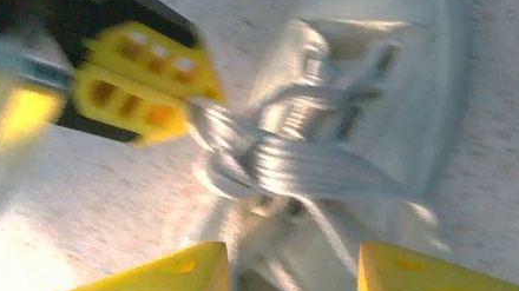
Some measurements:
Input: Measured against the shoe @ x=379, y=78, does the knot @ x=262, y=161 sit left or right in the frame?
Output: left
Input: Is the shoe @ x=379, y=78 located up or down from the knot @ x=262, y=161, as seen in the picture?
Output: up
